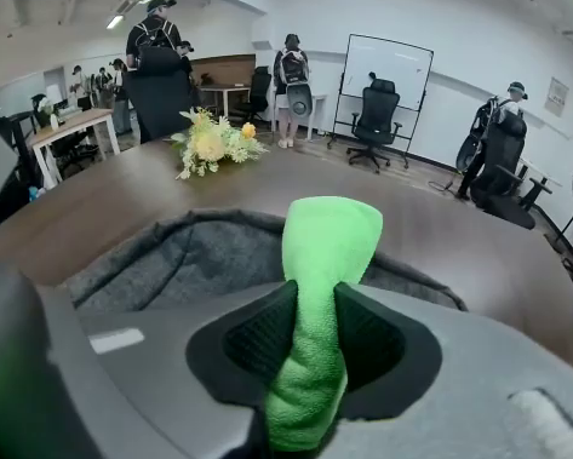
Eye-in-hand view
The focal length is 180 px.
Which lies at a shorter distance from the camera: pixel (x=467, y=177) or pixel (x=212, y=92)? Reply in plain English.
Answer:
Looking at pixel (x=467, y=177) and pixel (x=212, y=92), the camera sits closer to pixel (x=467, y=177).
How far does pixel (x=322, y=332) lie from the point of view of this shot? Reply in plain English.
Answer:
The camera sees pixel (x=322, y=332) at a depth of 97 millimetres.
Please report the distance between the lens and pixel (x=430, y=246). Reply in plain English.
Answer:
In this image, the depth of pixel (x=430, y=246) is roughly 225 millimetres.
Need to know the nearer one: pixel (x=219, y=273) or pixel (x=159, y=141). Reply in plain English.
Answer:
In the depth comparison of pixel (x=219, y=273) and pixel (x=159, y=141), the closer one is pixel (x=219, y=273).
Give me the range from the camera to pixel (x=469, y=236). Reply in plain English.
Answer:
From the viewpoint of this photo, pixel (x=469, y=236) is 233 millimetres away.
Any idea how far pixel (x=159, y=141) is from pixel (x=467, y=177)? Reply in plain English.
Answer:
The straight-line distance between pixel (x=159, y=141) and pixel (x=467, y=177) is 2825 millimetres.
